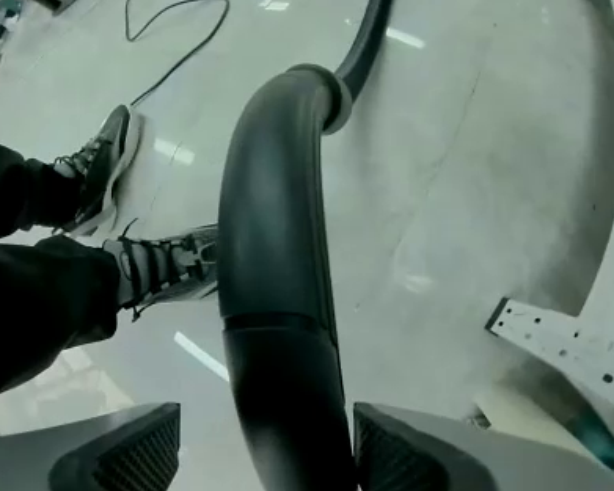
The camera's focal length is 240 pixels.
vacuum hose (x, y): (275,284)
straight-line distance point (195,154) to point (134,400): 56.2 cm
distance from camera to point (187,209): 37.9 cm
